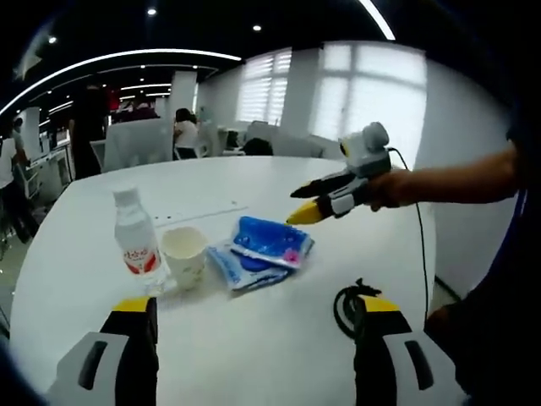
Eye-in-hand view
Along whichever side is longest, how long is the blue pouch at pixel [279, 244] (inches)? 6 in
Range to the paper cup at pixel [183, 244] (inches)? 9 in
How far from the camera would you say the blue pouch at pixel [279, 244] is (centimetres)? 34 cm
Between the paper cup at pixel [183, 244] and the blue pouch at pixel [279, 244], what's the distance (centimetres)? 18 cm
